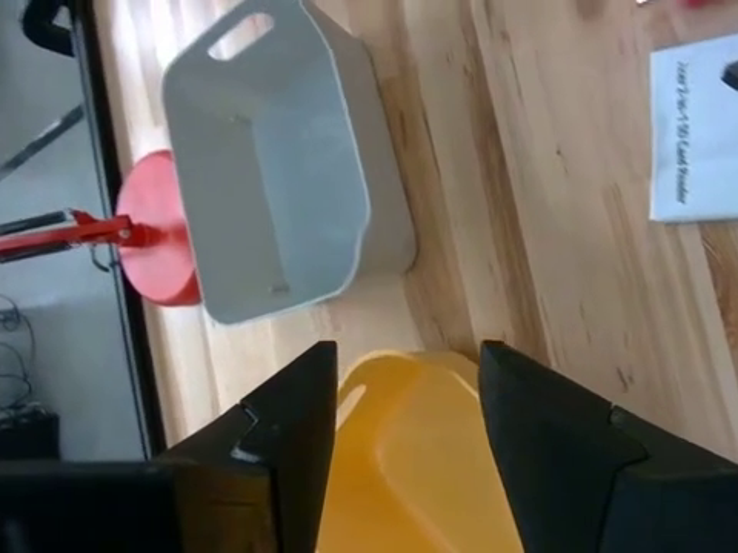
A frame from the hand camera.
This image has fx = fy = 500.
(1) how far in front of the tool tip is the yellow bin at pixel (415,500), along the approach
Solution: About 17.8 centimetres
(2) To aim straight at the yellow bin, how far up or down in the gripper's frame should the gripper travel?
Solution: Down 20.8 centimetres
